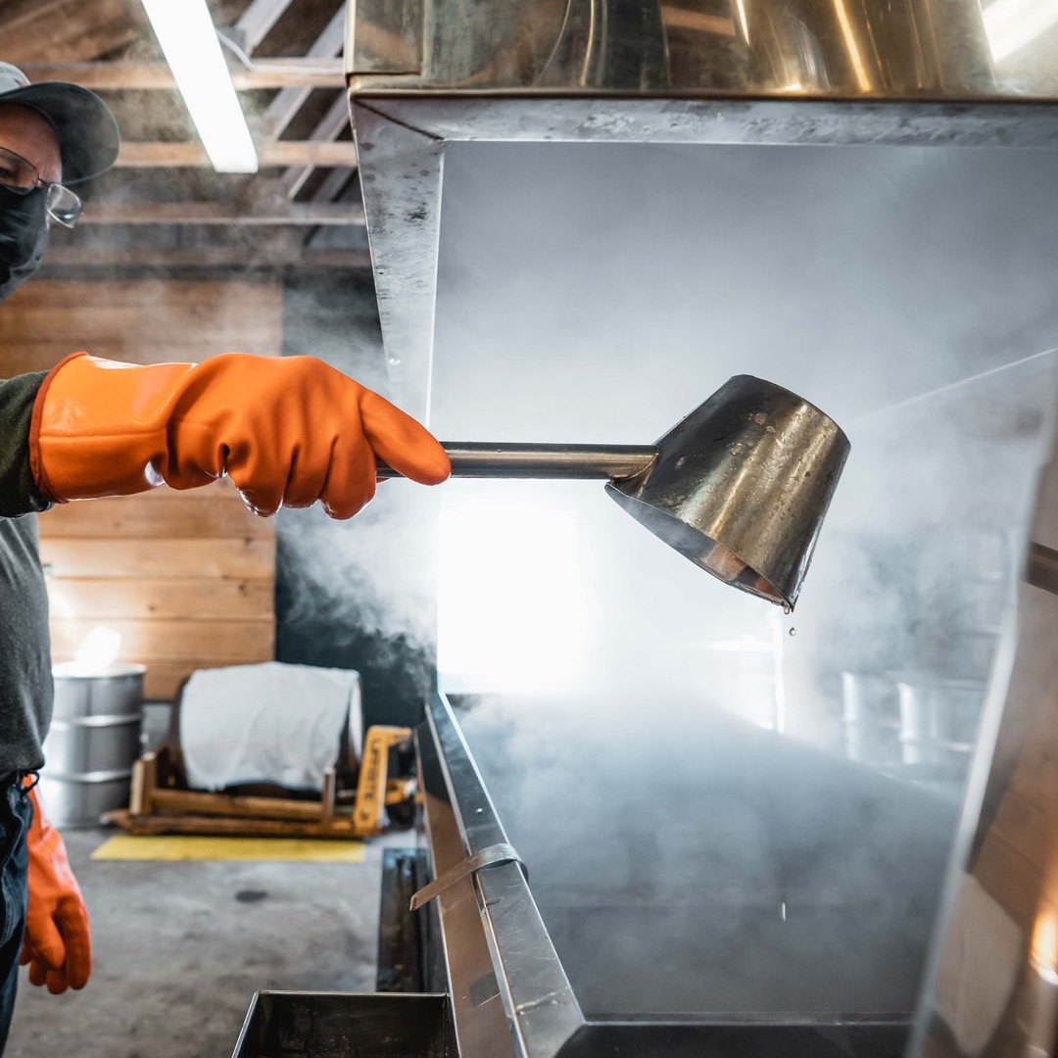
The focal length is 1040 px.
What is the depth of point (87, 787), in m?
3.061
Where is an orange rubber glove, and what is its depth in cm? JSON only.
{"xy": [223, 432], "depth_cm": 59.5}
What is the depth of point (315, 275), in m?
3.720
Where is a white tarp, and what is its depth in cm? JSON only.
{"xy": [266, 723], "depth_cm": 305.4}
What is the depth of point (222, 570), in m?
3.634
